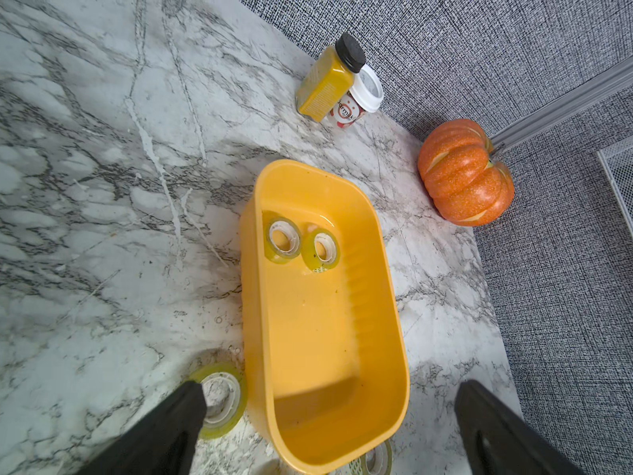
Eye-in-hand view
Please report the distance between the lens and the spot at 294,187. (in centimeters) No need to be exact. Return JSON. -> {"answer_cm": 29}
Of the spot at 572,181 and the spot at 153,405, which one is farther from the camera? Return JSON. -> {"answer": "spot at 572,181"}
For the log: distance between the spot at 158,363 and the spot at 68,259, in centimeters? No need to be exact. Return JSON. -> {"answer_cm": 9}
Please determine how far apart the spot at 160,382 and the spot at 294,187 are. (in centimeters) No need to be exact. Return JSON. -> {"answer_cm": 20}
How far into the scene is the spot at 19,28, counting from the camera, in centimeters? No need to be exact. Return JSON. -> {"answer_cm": 21}
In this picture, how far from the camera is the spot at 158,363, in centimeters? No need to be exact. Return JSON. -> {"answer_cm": 20}
